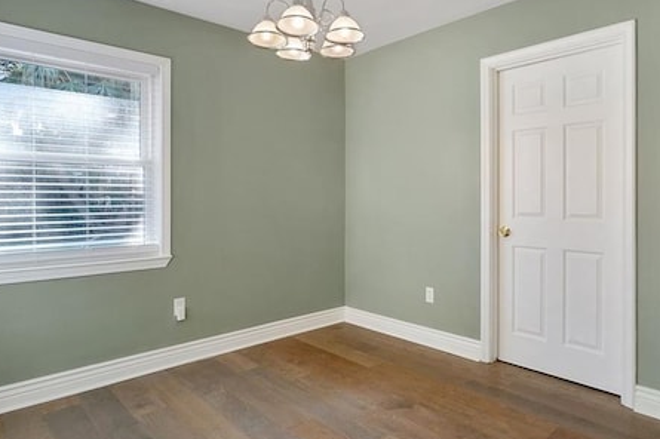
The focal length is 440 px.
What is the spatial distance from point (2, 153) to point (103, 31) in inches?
37.7

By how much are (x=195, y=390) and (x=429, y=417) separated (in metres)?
1.46

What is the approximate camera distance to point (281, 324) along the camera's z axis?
3.86 metres

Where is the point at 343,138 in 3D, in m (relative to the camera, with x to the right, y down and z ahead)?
(0.14, -0.78, 4.24)

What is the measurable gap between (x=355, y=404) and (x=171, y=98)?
2.39 m

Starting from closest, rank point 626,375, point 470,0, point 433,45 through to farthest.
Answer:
point 626,375 → point 470,0 → point 433,45

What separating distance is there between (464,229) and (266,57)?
2131 mm

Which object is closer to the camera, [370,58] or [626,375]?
[626,375]

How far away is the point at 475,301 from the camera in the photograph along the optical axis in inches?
126

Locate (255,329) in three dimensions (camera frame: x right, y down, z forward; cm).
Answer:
(-58, 89, 372)

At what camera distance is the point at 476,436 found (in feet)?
7.16

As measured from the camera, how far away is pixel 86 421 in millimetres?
2582

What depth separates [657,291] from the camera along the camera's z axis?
2.24m

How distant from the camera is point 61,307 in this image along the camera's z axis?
9.62 feet

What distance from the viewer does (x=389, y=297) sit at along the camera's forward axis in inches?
153

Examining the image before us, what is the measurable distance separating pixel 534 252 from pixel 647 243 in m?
0.72

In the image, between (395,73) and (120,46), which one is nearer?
(120,46)

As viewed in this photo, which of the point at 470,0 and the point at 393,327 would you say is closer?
the point at 470,0

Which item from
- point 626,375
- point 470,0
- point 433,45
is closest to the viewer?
point 626,375

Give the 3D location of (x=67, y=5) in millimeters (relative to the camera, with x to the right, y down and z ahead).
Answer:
(-1581, -1313, 2884)

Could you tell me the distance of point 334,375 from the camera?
3030 mm

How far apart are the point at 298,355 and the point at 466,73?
2.46 metres

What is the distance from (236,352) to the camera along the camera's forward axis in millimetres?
3547
